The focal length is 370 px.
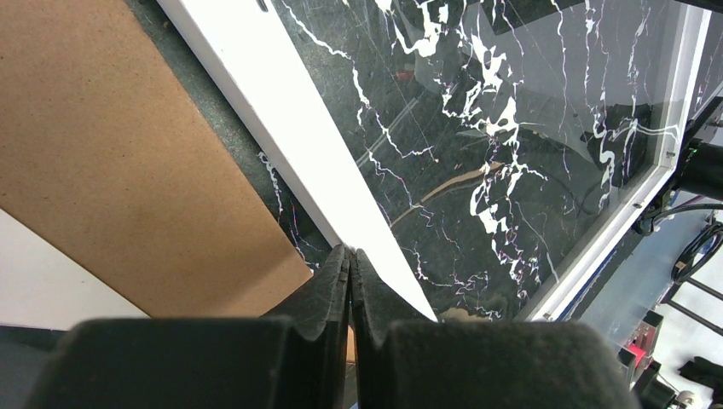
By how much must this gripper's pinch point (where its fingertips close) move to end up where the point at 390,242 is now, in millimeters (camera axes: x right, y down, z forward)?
(19, -2, 20)

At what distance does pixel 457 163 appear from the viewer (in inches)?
8.19

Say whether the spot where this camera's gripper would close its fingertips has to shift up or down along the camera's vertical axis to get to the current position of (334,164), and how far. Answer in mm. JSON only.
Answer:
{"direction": "up", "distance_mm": 33}

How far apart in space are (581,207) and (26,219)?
1.255 ft

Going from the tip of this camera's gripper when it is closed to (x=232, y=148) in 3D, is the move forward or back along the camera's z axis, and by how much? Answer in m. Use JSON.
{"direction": "back", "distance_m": 0.019}

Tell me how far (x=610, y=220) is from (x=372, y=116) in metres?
0.32

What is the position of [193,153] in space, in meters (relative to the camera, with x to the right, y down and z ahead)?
(-0.053, -0.018, 0.121)

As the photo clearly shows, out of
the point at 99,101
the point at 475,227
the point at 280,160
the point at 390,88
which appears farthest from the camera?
the point at 475,227

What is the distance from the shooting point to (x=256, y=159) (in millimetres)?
137

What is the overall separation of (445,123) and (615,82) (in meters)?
0.20

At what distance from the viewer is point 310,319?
76 mm

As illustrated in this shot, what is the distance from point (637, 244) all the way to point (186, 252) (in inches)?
23.21

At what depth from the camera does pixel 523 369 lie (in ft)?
0.10

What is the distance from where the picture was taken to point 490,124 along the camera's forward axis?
0.698ft

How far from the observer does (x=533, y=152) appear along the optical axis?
0.25 metres

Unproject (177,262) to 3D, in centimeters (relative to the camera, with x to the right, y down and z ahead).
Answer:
(-6.4, 2.0, 13.2)

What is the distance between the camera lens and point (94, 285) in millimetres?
117

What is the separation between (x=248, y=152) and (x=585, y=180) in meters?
0.30

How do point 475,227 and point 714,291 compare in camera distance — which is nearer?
point 475,227

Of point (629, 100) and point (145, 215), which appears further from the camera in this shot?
point (629, 100)

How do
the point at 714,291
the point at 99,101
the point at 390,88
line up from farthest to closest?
the point at 714,291 > the point at 390,88 > the point at 99,101

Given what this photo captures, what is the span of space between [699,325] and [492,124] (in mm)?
2322

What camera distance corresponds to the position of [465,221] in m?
0.23

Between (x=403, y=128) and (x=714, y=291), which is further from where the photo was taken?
(x=714, y=291)

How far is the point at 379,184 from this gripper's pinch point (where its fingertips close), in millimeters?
44

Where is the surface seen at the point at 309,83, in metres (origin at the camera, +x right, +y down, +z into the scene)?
(-0.014, -0.040, 0.118)

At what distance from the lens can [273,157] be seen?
0.431 ft
